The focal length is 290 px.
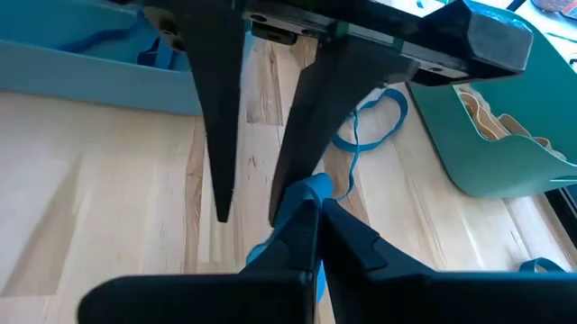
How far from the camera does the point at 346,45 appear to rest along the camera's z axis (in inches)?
3.71

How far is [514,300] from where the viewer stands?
0.04m

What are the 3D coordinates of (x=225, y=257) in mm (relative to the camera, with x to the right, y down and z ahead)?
(-59, 83, 252)

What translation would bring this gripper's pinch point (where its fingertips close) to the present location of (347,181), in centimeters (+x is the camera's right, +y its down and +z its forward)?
(5.0, 0.4, 22.6)

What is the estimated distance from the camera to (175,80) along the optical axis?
0.816ft

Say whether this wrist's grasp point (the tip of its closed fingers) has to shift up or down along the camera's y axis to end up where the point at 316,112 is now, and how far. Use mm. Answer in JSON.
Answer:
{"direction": "up", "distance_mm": 37}

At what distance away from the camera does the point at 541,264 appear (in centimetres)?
35.8

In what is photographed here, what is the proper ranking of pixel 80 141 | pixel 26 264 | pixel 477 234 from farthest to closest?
pixel 477 234 → pixel 80 141 → pixel 26 264

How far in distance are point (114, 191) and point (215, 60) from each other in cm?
21.3

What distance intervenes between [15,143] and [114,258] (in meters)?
0.13

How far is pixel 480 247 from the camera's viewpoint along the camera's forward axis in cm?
34.7

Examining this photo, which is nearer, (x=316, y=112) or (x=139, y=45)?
(x=316, y=112)

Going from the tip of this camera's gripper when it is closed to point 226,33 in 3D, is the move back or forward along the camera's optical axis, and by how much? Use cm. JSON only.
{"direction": "back", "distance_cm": 2.3}

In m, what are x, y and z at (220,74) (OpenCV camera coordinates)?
(-0.024, -0.028, 0.095)

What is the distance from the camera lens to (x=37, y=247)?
21.3cm

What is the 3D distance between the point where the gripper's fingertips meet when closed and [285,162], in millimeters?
24

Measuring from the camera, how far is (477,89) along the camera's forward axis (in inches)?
19.77

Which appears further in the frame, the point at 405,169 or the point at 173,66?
the point at 405,169

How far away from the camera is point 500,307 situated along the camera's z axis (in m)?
0.04

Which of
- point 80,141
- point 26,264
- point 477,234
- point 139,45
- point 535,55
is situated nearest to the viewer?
point 26,264

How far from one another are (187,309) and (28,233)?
0.26m

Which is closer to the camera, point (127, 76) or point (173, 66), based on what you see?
point (127, 76)

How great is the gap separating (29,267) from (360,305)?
0.829ft

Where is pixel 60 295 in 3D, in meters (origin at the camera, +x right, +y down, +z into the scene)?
(-0.164, 0.094, 0.203)

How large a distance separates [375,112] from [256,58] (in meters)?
0.18

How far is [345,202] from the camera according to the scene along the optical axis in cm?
31.9

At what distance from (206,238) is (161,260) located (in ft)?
0.13
